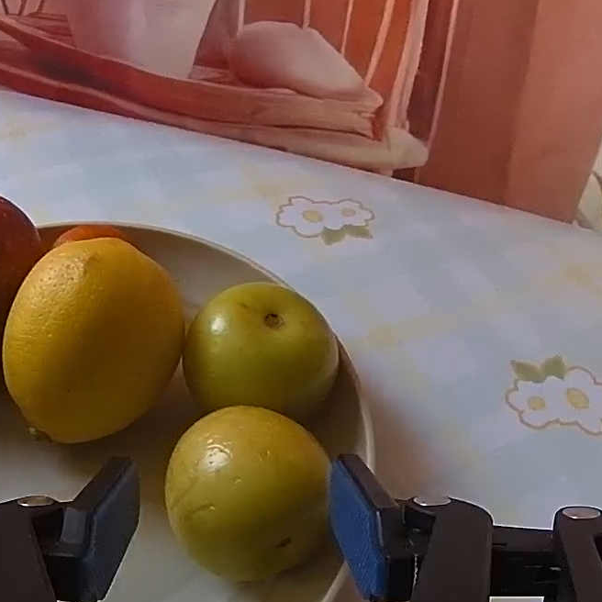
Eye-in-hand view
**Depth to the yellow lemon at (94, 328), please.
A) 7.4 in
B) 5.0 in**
A) 7.4 in

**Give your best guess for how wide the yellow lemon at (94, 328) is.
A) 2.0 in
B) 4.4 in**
A) 2.0 in

